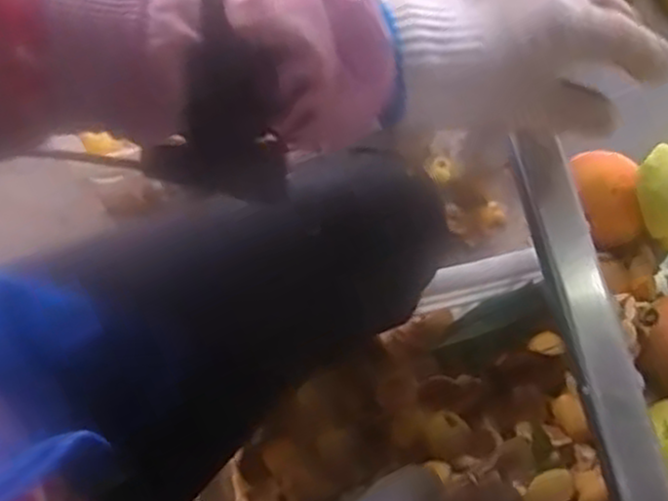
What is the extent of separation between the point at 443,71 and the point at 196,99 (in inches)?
4.31

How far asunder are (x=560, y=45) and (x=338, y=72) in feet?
0.343

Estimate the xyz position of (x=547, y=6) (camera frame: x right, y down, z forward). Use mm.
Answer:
(94, -107, 337)

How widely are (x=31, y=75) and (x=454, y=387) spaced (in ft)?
1.273

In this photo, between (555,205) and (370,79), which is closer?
(370,79)

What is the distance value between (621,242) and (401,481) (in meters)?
0.184

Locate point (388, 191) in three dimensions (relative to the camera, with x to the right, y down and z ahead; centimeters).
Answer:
(2.9, -3.1, 40.2)

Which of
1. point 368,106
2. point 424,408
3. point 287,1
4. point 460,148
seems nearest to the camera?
point 287,1

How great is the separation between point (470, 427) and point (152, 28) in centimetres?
39.3

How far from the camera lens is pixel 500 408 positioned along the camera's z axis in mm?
588

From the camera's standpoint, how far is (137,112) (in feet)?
1.073

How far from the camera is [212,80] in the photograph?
326 millimetres

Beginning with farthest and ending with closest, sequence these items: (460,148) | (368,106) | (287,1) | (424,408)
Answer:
(460,148) > (424,408) > (368,106) > (287,1)

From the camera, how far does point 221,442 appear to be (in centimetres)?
42.1

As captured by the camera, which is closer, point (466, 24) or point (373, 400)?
point (466, 24)

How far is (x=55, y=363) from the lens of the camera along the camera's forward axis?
369 millimetres

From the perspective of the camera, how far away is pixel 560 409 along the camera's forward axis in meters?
0.585

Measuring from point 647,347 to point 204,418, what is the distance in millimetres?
243

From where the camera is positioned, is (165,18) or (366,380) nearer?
(165,18)

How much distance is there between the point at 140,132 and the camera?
33.6 centimetres

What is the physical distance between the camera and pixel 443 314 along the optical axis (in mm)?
604

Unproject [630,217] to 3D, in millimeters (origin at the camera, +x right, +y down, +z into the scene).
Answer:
(169, -19, 435)

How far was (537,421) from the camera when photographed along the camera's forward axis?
595 millimetres
